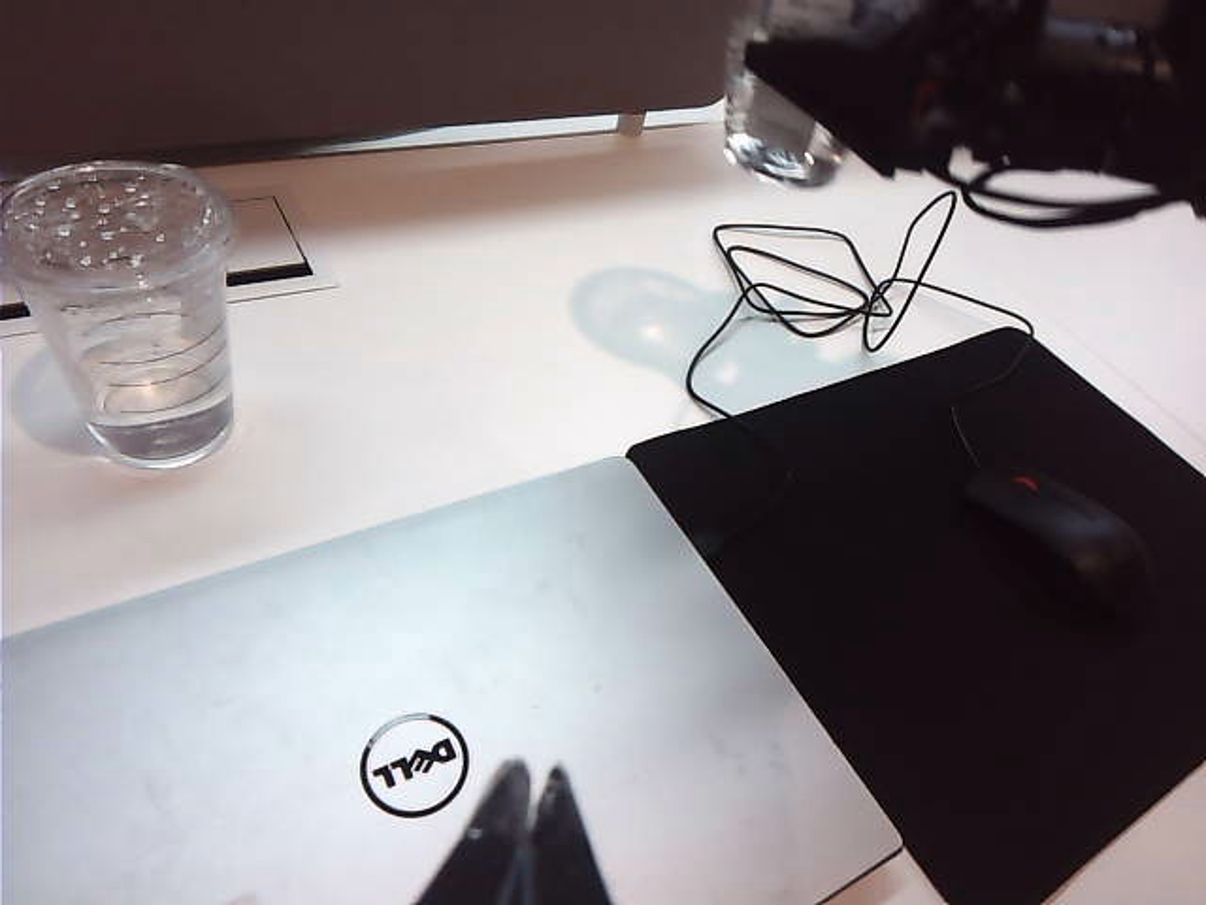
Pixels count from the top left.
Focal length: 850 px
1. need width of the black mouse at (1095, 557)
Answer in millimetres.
51 millimetres
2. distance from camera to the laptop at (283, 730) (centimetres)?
33.3 centimetres
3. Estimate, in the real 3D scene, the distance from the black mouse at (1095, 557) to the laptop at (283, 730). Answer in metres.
0.413 metres
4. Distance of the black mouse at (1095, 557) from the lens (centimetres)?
46.5 centimetres
